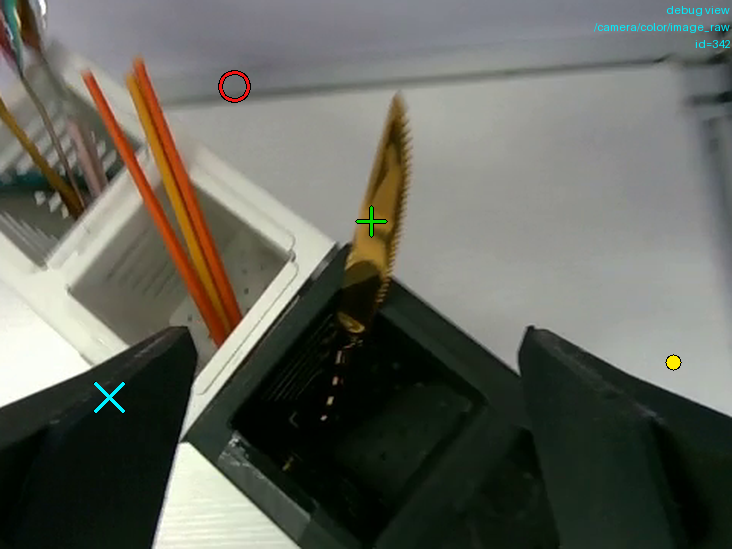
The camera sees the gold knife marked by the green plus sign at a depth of 8.6 inches.
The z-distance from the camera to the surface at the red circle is 17.2 inches.
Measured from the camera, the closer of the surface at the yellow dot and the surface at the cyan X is the surface at the cyan X.
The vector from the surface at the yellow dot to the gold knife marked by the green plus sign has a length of 9.5 inches.
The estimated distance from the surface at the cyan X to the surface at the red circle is 14.8 inches.
